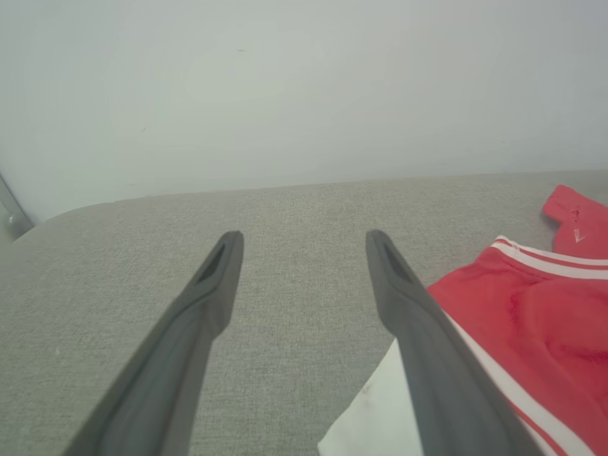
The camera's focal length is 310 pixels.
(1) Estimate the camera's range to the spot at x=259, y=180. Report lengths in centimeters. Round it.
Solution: Its depth is about 63cm.
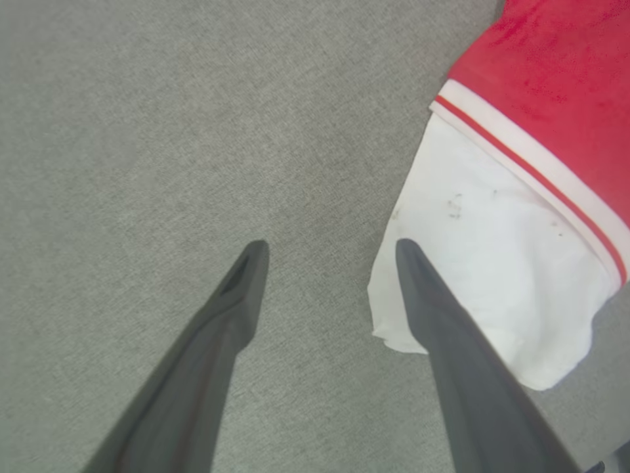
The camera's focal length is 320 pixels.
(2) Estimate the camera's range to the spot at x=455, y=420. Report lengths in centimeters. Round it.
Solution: Its depth is about 6cm.
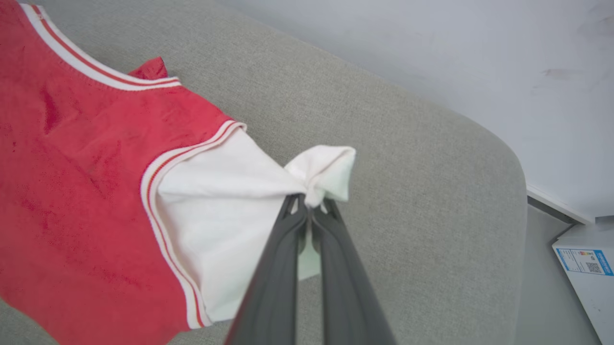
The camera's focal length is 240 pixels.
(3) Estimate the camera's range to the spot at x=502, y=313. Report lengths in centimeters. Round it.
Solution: Its depth is about 25cm.
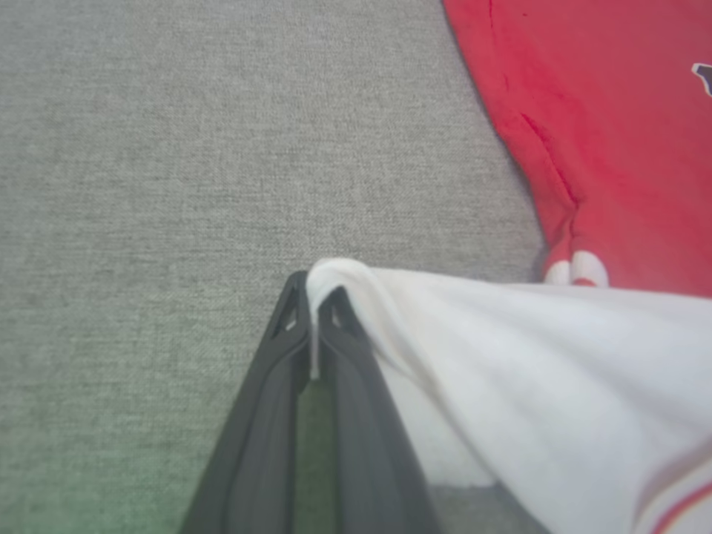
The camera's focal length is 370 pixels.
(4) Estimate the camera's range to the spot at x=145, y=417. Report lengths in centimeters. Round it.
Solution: Its depth is about 8cm.
